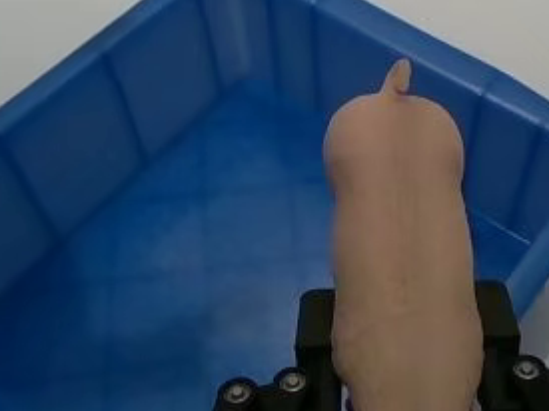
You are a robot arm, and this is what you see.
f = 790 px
Operator: Can you tell how far the blue box at (48, 160) is from the camera?
[A] 6.3 cm
[B] 13.6 cm
[C] 29.4 cm
[D] 63.6 cm
Robot: C
Operator: Seen from the camera, which is farther off, the surface at (178, 274) or the surface at (350, 134)?
[A] the surface at (350, 134)
[B] the surface at (178, 274)
Robot: B
Operator: So which is further, the pale pink pig doll at (404, 220) or the surface at (192, 234)?
[A] the surface at (192, 234)
[B] the pale pink pig doll at (404, 220)
Robot: A
Operator: How far apart, point to point, are the surface at (192, 234) and the blue box at (48, 160)?
[A] 6.2 cm
[B] 14.3 cm
[C] 9.4 cm
Robot: A
Operator: Quick check: how far is the surface at (350, 134) from the pale pink pig doll at (404, 220)?
[A] 2.2 cm
[B] 1.1 cm
Robot: A
